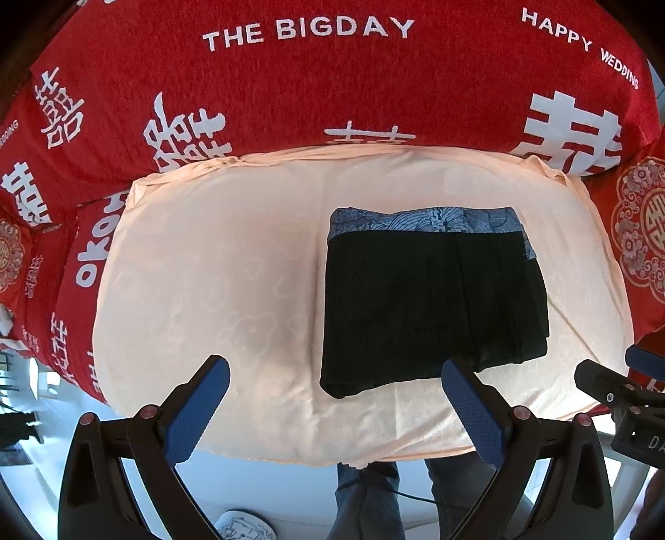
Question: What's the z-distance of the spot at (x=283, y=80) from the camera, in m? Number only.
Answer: 0.301

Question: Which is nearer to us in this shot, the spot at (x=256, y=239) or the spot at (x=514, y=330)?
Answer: spot at (x=514, y=330)

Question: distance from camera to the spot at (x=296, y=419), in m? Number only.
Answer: 0.327

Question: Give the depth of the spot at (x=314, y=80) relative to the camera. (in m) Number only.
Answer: 0.303

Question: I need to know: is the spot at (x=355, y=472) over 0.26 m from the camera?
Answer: Yep

